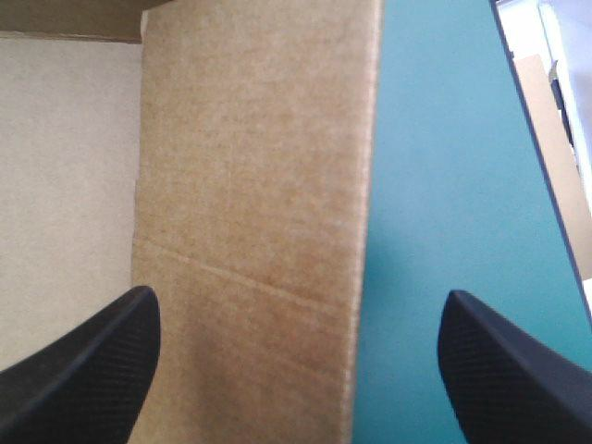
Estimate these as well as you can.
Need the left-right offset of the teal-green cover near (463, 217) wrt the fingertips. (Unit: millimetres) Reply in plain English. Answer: I need to move sideways to line up with the teal-green cover near (463, 217), and the move is 74 millimetres to the right.
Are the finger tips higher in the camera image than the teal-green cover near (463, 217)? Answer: No.
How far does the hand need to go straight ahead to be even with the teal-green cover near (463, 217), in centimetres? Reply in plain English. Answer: Along the gripper's pointing direction, the teal-green cover near (463, 217) lies ahead of the fingertips by 8.6 centimetres.
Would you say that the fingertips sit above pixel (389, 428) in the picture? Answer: Yes.
